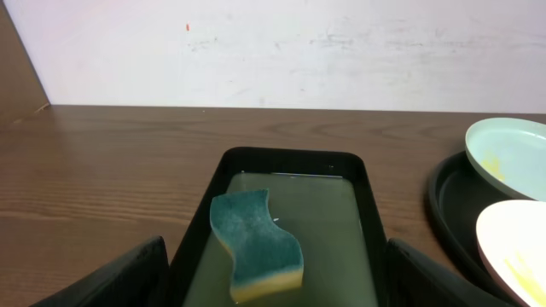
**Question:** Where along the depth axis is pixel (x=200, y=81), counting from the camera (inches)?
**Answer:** ~22.7 inches

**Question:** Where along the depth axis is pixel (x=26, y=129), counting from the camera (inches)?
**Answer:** ~20.8 inches

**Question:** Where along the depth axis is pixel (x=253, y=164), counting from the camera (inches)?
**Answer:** ~15.3 inches

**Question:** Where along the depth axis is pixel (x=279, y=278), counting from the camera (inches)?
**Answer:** ~9.3 inches

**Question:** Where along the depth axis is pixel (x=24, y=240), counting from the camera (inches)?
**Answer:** ~11.8 inches

